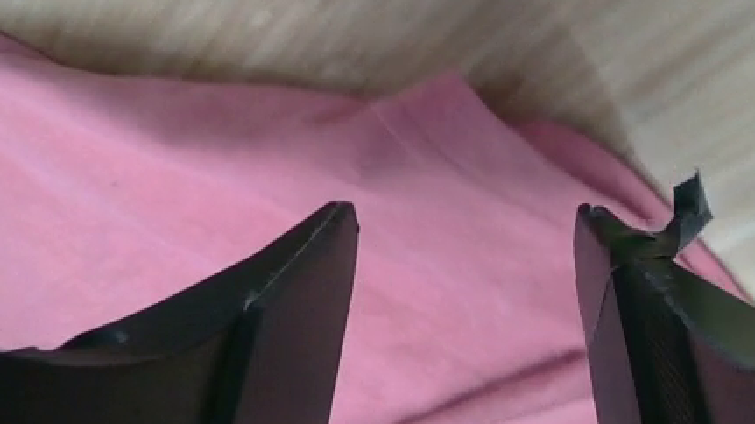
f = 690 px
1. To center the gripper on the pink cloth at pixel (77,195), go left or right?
The pink cloth at pixel (77,195)? left.
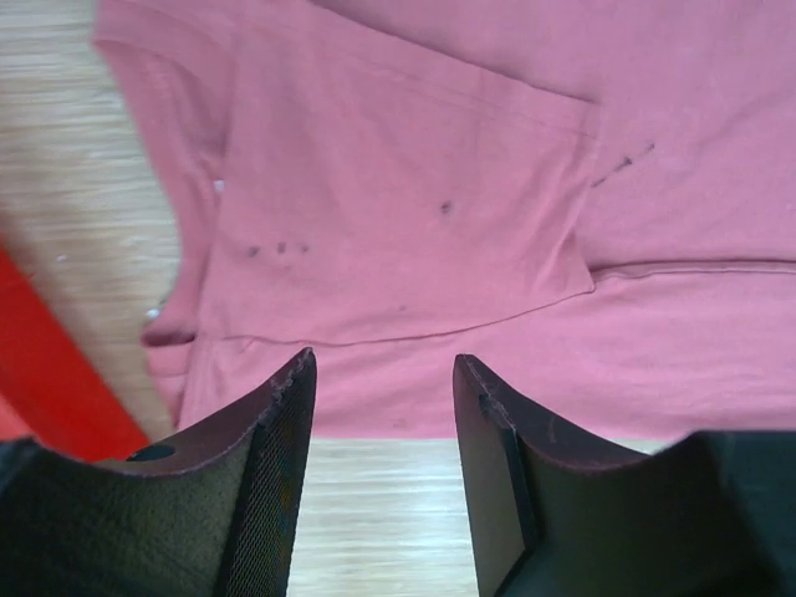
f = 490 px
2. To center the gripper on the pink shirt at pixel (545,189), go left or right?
The pink shirt at pixel (545,189)? right.
